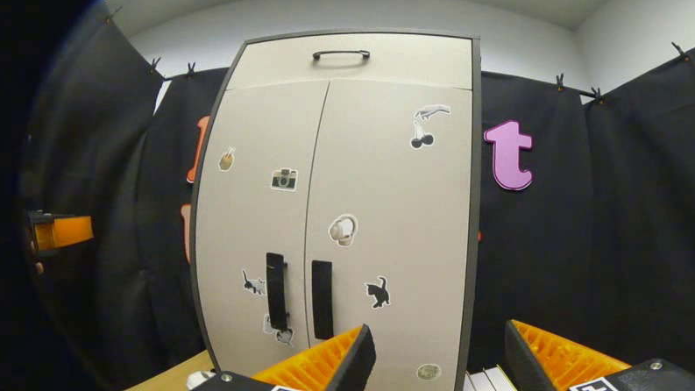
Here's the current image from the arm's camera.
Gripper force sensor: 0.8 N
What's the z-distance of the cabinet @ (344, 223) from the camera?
41.9cm

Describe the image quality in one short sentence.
The image is fairly clear and evenly lit, with strong wide-angle distortion and dark edges on the left.

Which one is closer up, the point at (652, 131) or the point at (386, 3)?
The point at (652, 131)

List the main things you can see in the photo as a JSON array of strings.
["cabinet", "cabinet handles", "stickers", "black curtains", "clips", "pink letter t", "orange and black gripper fingers"]

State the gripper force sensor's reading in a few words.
0.8 N

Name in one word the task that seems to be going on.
Opening

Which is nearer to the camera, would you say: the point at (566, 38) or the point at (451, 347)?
The point at (451, 347)

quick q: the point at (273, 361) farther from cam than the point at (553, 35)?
No

